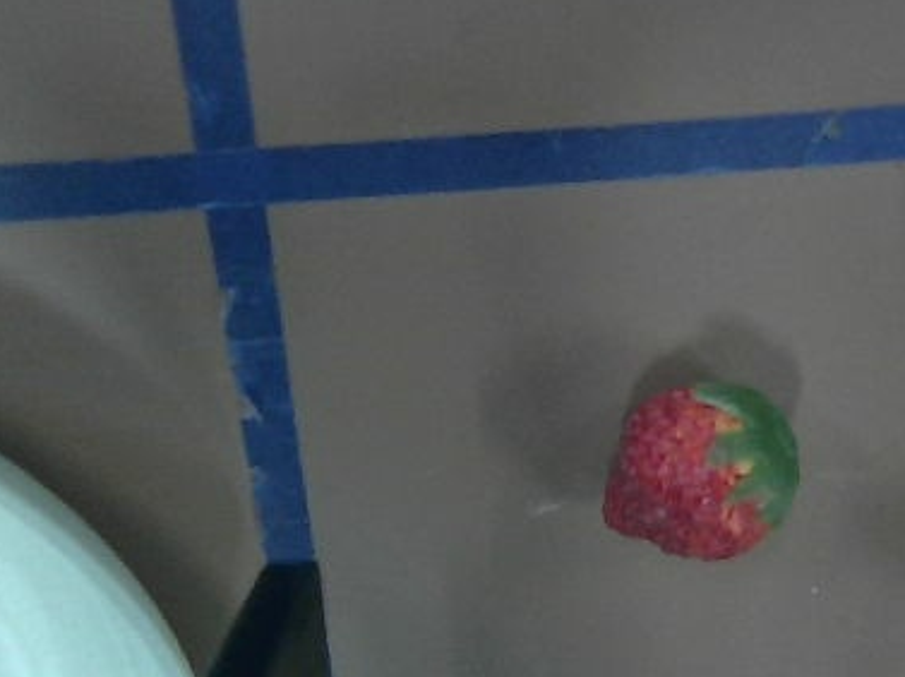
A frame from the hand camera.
For alignment with the strawberry seen at (706,464), is a rightward move of the end effector required? -> Yep
How far to go forward till I'm level with the strawberry seen at (706,464) in cm? Roughly is fine. -> ~3 centimeters
